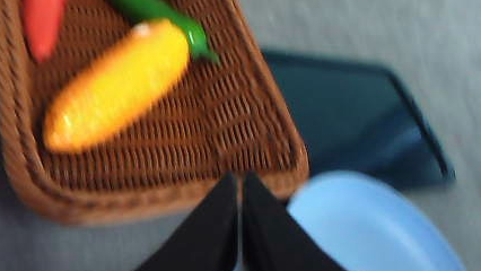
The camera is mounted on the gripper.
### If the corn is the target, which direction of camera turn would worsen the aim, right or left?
right

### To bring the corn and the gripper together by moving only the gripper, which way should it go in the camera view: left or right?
left

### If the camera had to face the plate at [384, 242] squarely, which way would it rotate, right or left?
right

